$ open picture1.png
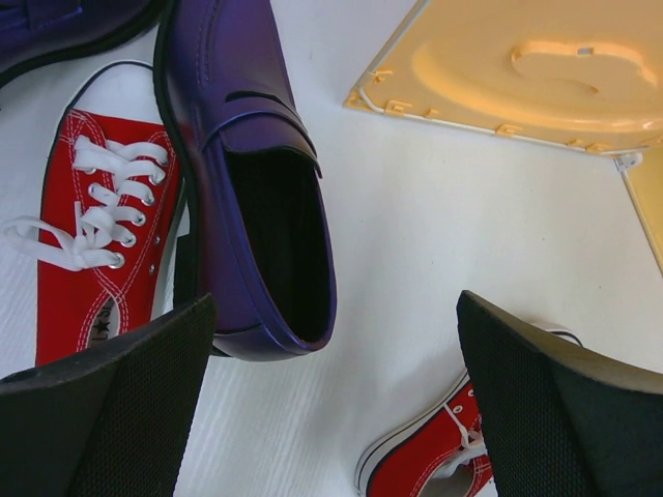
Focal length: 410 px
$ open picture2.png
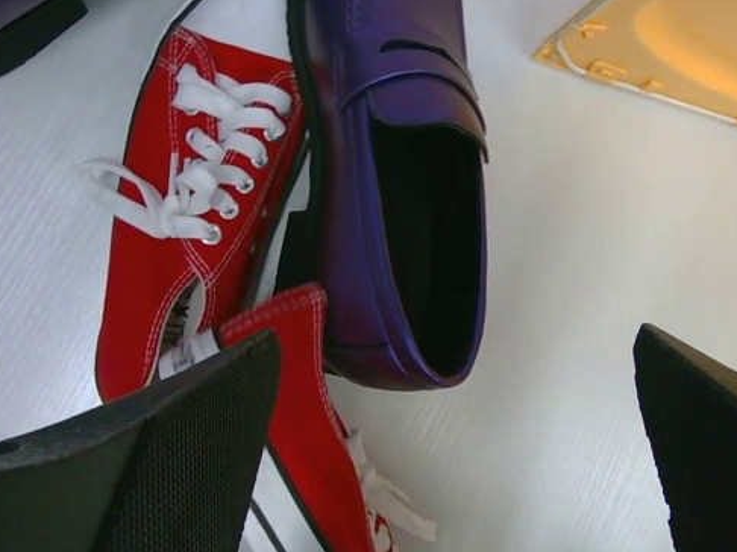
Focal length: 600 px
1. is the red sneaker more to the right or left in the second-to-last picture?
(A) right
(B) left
B
